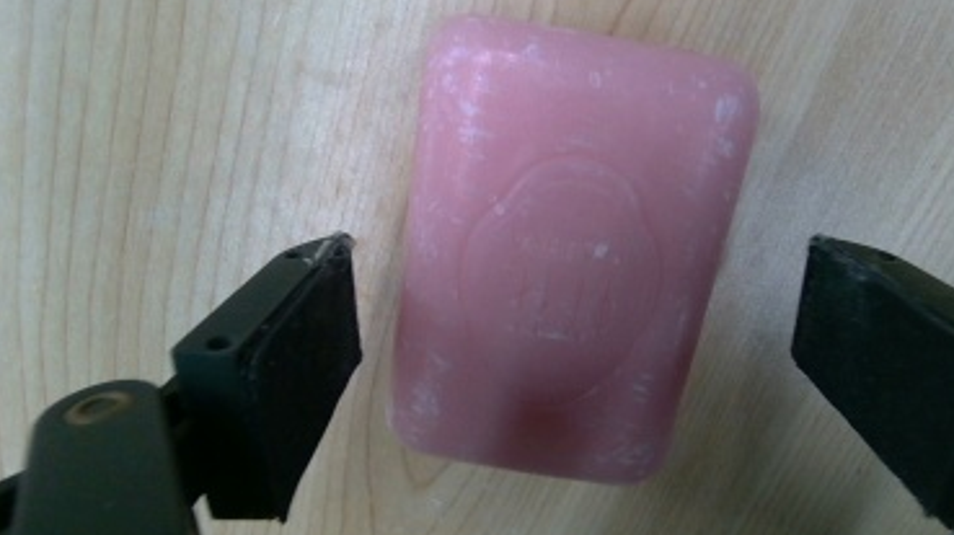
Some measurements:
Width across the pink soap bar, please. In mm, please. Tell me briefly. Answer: Something like 44 mm.
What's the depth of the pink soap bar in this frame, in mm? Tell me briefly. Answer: Close to 77 mm.
